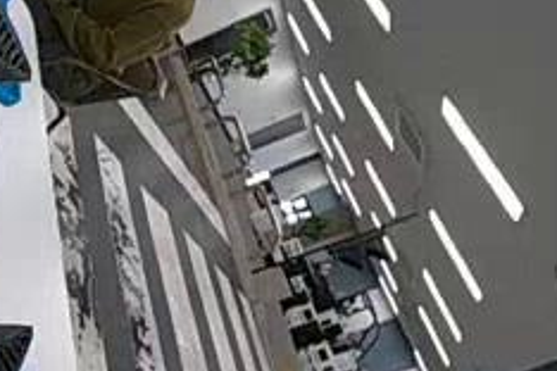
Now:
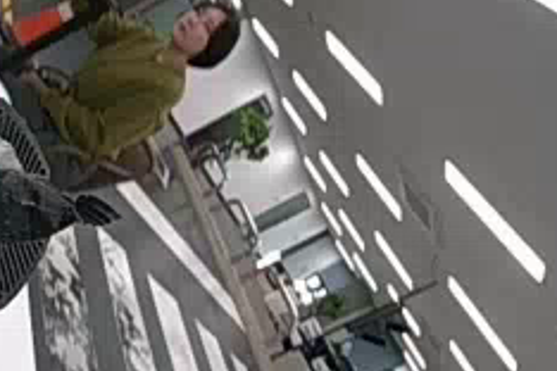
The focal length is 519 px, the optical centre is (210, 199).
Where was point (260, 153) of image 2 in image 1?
[260, 70]
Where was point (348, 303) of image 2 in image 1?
[331, 226]
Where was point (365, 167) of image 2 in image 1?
[363, 95]
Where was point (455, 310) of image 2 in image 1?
[433, 241]
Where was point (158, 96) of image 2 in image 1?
[167, 14]
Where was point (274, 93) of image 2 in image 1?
[280, 8]
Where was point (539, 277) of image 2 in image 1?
[516, 217]
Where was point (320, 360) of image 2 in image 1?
[299, 277]
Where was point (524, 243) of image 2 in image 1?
[508, 185]
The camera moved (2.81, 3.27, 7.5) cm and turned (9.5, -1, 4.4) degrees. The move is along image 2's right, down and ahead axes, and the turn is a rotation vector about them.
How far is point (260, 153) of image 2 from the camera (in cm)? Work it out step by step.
In image 1: (260, 70)
Lens distortion: small
Corrected for the turn = (260, 70) rotated by (-9.5, 1, -4.4) degrees = (261, 155)
Parallax in y = 155 - 153 = 2 px, too small to triangulate
Estimated depth ≈ 853.2 cm
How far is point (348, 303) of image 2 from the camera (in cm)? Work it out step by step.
In image 1: (331, 226)
Lens distortion: small
Corrected for the turn = (331, 226) rotated by (-9.5, 1, -4.4) degrees = (348, 304)
Parallax in y = 304 - 303 = 1 px, too small to triangulate
Estimated depth ≈ 884.6 cm
